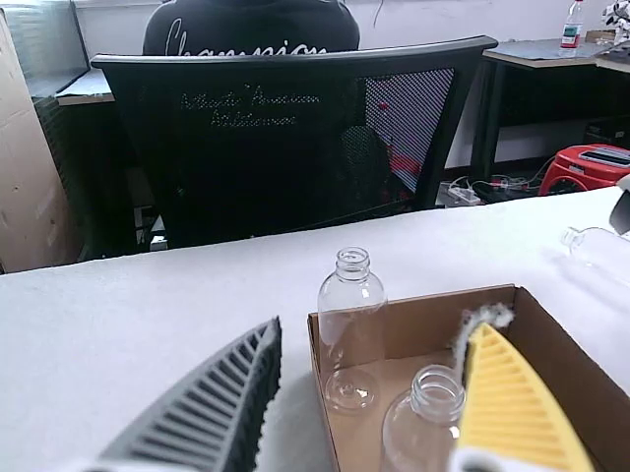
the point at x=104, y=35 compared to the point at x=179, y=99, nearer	The point at x=179, y=99
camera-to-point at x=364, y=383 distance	332 millimeters
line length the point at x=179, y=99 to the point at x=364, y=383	439 millimeters
